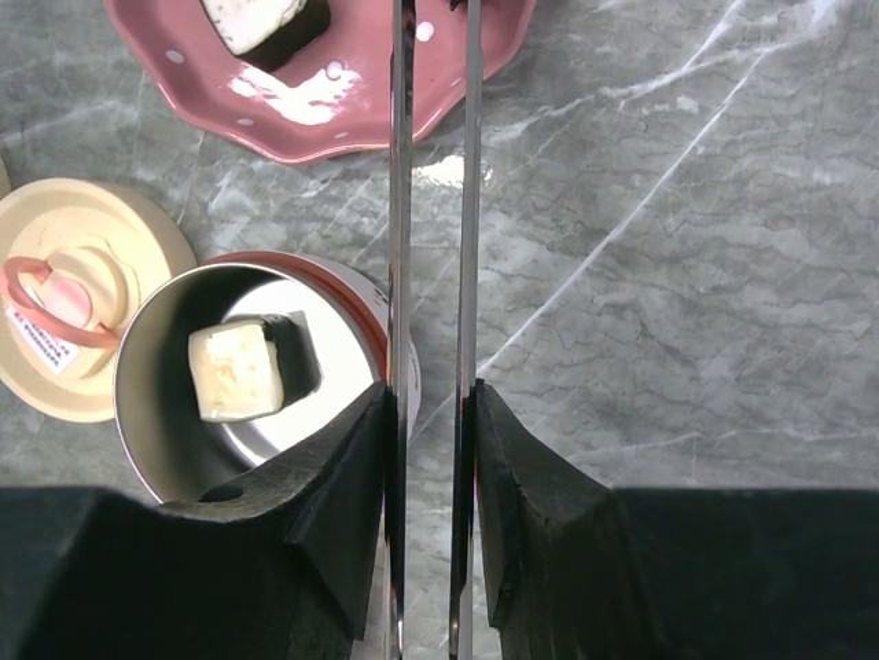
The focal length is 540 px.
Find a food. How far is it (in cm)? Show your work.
Position in the image: (252, 365)
Opposite edges: (194, 380), (312, 355)
Apparent size = √((312 − 194)² + (380 − 355)²) = 121 px
Actual size ≈ 5.1 cm
Distance from the camera = focal length × actual size / apparent size = 540 × 5.1 / 121 = 22.8 cm
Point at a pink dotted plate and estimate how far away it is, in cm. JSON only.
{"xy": [322, 106], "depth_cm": 22.9}
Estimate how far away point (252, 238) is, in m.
0.251
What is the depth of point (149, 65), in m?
0.223
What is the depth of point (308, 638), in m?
0.072
